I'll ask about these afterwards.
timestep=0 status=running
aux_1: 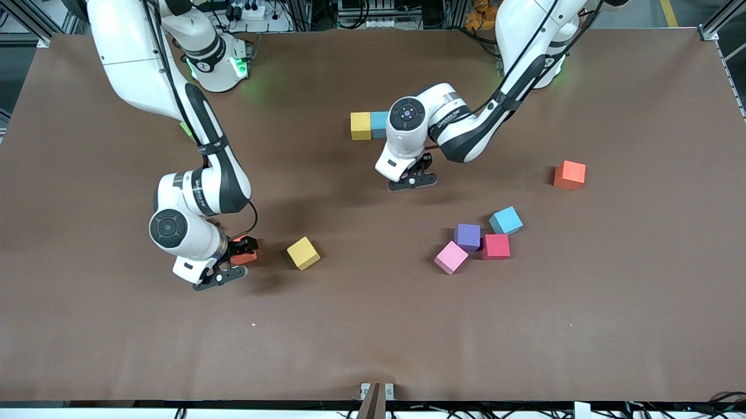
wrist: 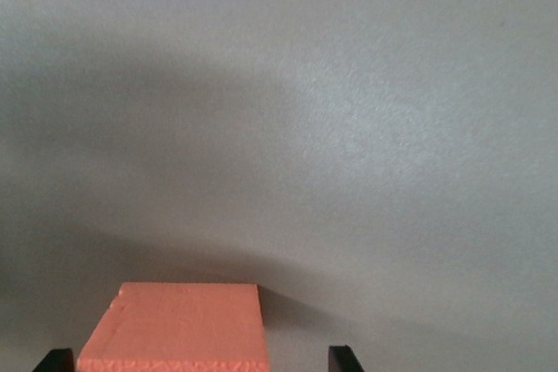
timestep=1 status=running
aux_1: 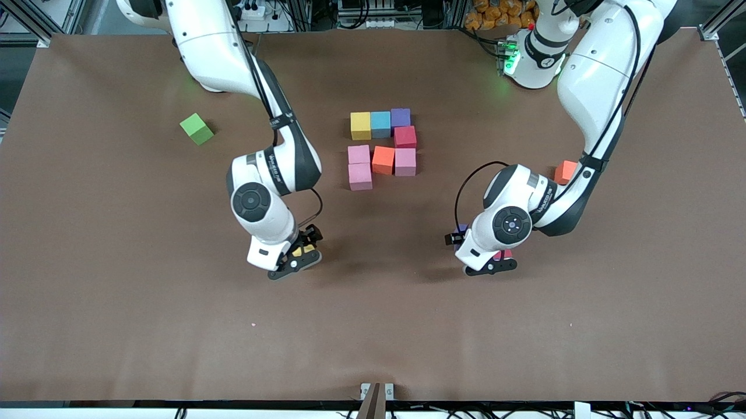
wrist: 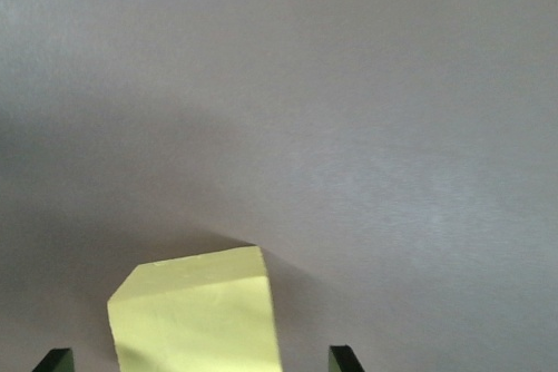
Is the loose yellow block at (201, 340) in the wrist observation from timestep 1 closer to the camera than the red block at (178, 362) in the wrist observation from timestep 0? No.
